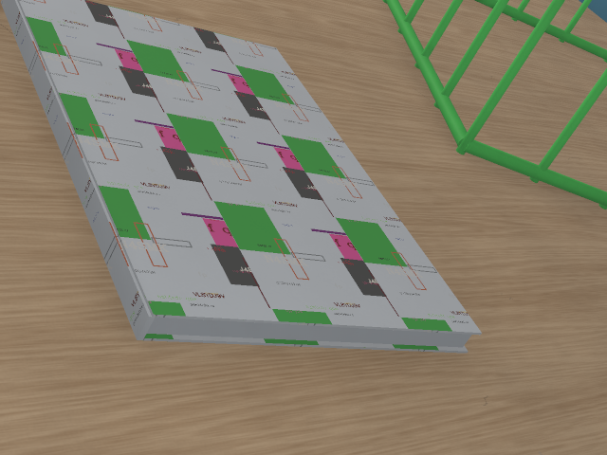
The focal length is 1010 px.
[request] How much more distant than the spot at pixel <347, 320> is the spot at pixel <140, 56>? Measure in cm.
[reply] 8.6
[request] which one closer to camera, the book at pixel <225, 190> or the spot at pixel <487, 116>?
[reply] book at pixel <225, 190>
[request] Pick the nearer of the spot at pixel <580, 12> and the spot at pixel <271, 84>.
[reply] spot at pixel <271, 84>
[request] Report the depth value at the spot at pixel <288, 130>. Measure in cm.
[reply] 43.0
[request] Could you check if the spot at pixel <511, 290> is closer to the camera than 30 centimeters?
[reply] no
